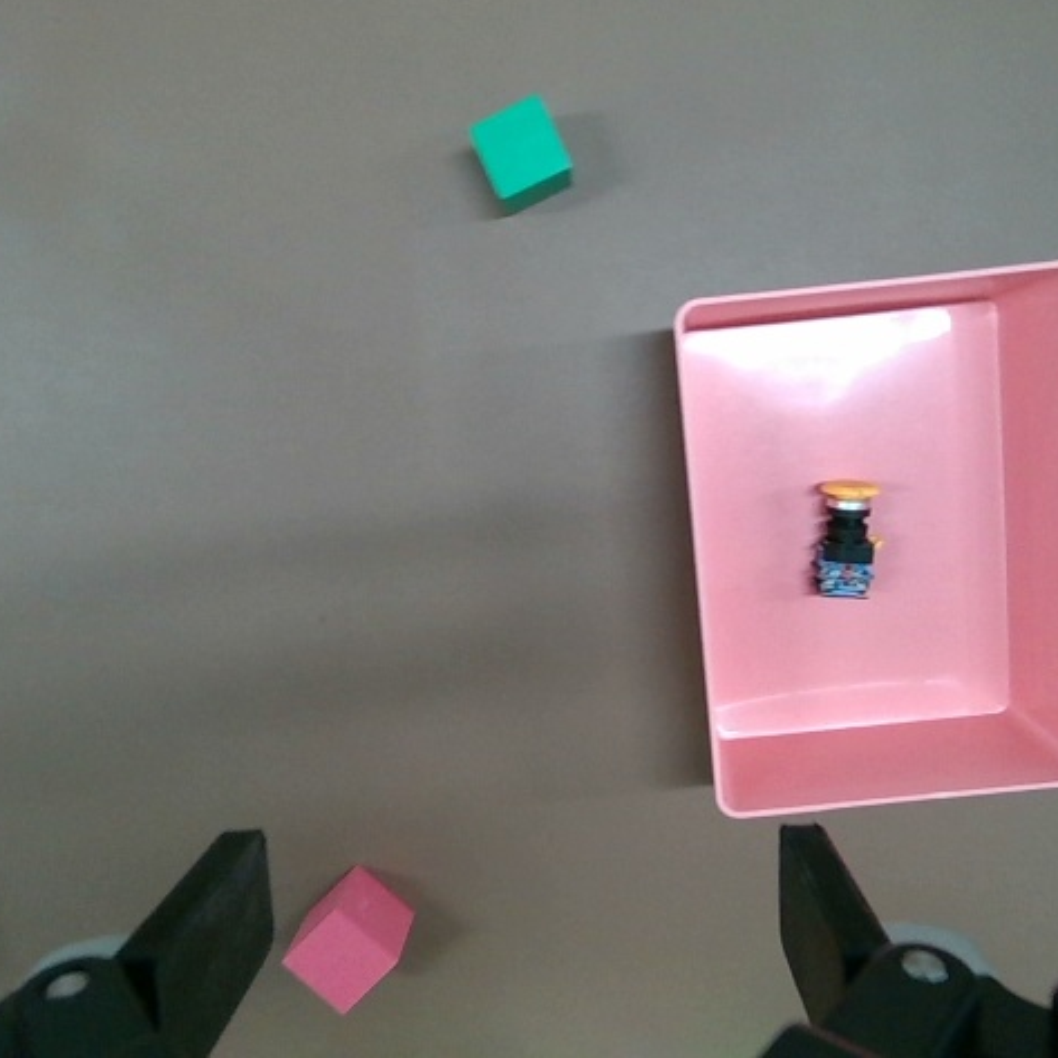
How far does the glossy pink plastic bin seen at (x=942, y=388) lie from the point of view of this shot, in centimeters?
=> In camera coordinates, the glossy pink plastic bin seen at (x=942, y=388) has a depth of 59.9 centimeters.
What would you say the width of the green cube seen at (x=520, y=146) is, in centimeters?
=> For the green cube seen at (x=520, y=146), the width is 5.1 centimeters.
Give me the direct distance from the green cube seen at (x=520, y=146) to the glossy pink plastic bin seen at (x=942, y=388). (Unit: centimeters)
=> The estimated distance from the glossy pink plastic bin seen at (x=942, y=388) to the green cube seen at (x=520, y=146) is 32.7 centimeters.
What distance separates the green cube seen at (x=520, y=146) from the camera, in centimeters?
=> In this image, the depth of the green cube seen at (x=520, y=146) is roughly 53.4 centimeters.
